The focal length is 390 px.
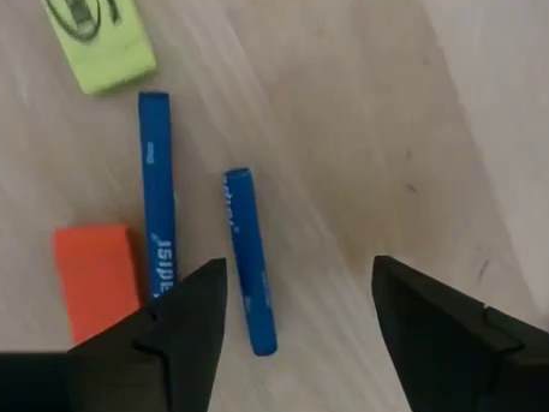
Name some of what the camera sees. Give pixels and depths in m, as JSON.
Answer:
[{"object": "orange eraser", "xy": [97, 280], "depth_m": 0.107}, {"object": "yellow eraser", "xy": [97, 37], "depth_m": 0.096}]

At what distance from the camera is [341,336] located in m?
0.12

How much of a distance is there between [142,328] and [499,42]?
0.377ft

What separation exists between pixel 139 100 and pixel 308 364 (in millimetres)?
94

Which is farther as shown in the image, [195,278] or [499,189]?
[499,189]

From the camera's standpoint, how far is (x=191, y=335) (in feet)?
0.23

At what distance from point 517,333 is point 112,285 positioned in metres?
0.10

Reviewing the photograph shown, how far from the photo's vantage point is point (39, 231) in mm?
108

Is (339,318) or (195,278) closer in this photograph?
(195,278)

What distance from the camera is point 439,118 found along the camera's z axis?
111 mm

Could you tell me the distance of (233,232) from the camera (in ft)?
0.35

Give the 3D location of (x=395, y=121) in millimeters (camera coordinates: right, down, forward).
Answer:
(34, -24, 110)

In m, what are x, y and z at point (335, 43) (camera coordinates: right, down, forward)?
(0.016, -0.043, 0.104)

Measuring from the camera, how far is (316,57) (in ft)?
0.34

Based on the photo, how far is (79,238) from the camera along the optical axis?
0.341 ft

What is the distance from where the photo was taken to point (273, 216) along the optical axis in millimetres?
113

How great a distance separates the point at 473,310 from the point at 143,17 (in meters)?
0.10

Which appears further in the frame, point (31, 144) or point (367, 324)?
point (367, 324)
